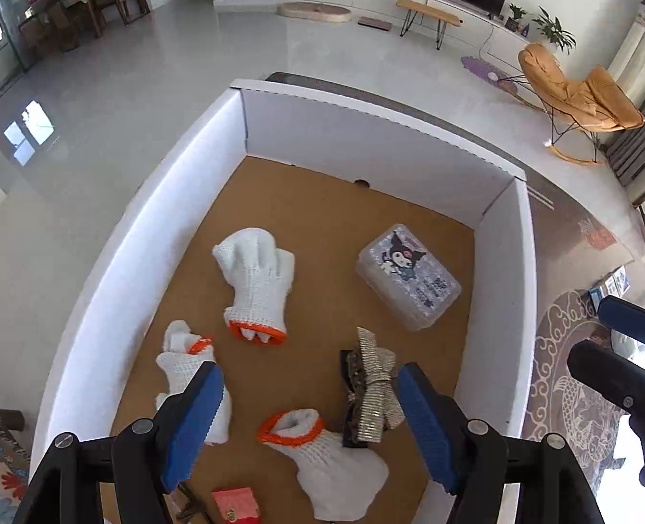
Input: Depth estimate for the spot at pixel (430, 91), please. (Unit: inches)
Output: Close to 56.6 inches.
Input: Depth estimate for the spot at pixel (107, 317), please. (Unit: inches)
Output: Close to 6.6 inches.
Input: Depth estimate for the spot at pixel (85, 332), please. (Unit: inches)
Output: Close to 5.7 inches.
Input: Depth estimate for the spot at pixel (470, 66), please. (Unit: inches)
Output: Close to 64.9 inches.
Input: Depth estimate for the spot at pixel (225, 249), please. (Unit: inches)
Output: Close to 8.8 inches.
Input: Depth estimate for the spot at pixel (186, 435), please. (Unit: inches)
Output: Close to 2.7 inches.
